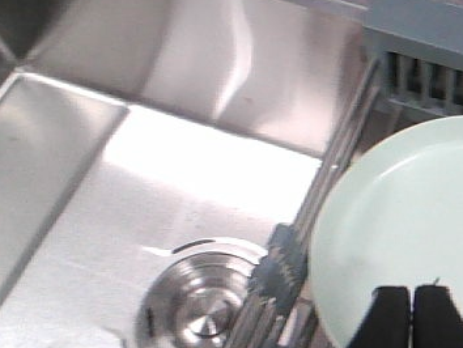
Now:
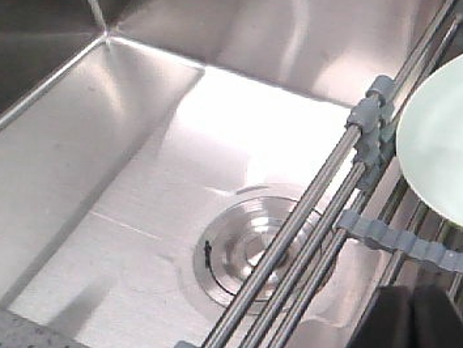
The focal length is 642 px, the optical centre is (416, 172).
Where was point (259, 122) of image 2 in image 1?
[191, 166]
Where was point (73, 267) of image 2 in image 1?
[20, 346]
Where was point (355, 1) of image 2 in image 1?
[271, 62]
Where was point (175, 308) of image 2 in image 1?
out of view
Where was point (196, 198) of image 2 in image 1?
[133, 260]
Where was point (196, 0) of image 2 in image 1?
[108, 48]
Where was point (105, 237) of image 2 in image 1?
[47, 310]
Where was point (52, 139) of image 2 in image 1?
out of view
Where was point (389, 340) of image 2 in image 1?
on the gripper
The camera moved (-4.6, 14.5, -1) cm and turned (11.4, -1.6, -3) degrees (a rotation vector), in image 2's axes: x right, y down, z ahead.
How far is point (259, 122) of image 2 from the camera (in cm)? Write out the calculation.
Same point in image 1: (191, 166)
Lens distortion: small
Without the rotation = (191, 166) rotated by (-11.4, 1.6, 3) degrees = (205, 283)
Shift in y = 283 − 122 = 161 px
Pixels from centre = 283 − 172 = 111 px
Depth = (focal length × move down − pixels from centre × move ahead) / shift = (642 × 14.5 − 111 × (-1)) / 161 = (9309 − (-111)) / 161 = 9420 / 161 = 58.5 cm
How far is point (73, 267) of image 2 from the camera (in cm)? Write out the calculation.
Same point in image 1: (20, 346)
Lens distortion: small
Without the rotation = (20, 346) rotated by (-11.4, 1.6, 3) degrees = (4, 466)
Shift in y = 466 − 267 = 199 px
Pixels from centre = 466 − 172 = 294 px
Depth = (focal length × move down − pixels from centre × move ahead) / shift = (642 × 14.5 − 294 × (-1)) / 199 = (9309 − (-294)) / 199 = 9603 / 199 = 48.3 cm
